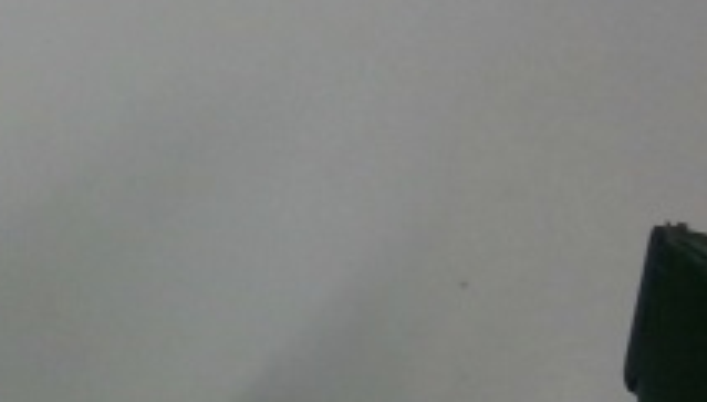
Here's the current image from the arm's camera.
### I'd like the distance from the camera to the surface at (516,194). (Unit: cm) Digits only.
20.3

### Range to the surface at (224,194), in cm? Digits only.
19.1

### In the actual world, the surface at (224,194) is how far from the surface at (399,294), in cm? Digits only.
5.3

